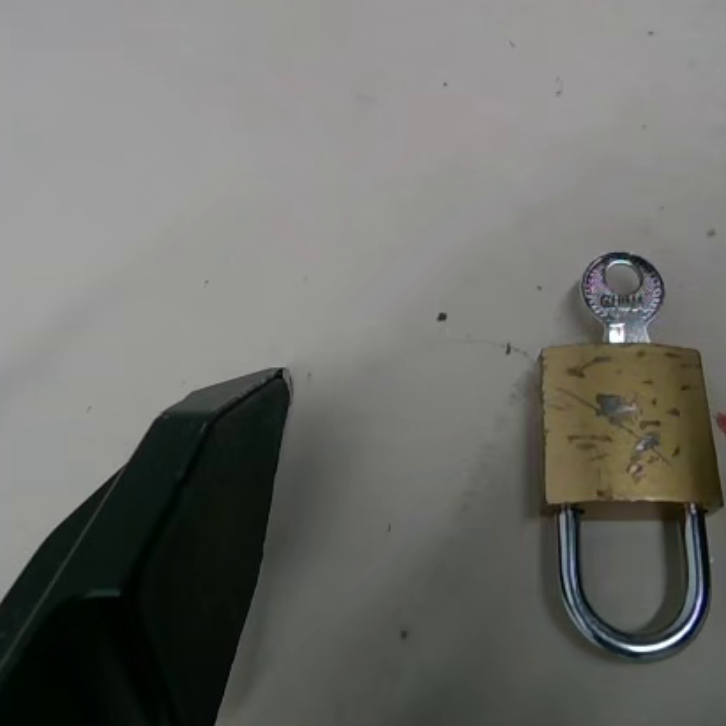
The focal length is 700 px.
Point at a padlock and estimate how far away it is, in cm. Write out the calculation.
Pixel: (626, 410)
Edge pixels: (597, 258), (658, 658)
Span in the image = √((658 − 597)² + (658 − 258)²) = 405 px
Physical span ≈ 5.6 cm
Depth = focal length × physical span / span in the image = 700 × 5.6 / 405 = 9.7 cm
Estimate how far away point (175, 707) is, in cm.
6.5
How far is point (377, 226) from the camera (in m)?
0.12
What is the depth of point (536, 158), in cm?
12.1
